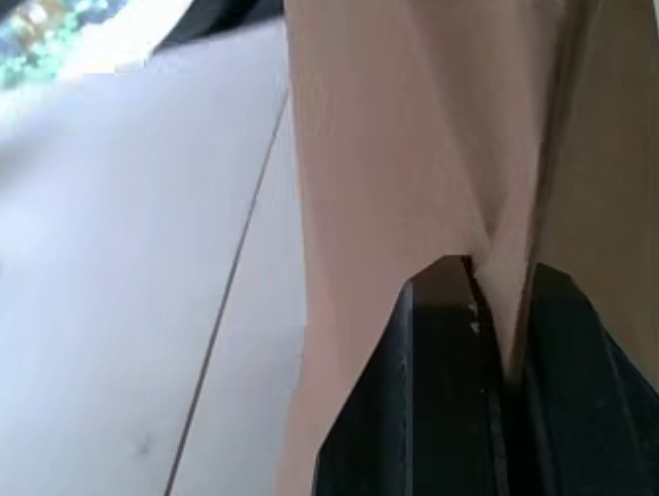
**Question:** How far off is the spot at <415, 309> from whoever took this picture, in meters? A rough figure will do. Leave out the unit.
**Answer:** 0.07

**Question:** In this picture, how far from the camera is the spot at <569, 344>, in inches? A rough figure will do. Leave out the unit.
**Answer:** 3

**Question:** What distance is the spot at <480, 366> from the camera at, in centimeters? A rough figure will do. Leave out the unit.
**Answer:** 7

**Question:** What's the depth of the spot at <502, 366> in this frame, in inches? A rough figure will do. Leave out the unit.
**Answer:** 3

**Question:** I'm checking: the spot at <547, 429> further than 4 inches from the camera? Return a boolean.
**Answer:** false

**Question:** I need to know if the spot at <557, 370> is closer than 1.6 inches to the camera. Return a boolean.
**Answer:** false

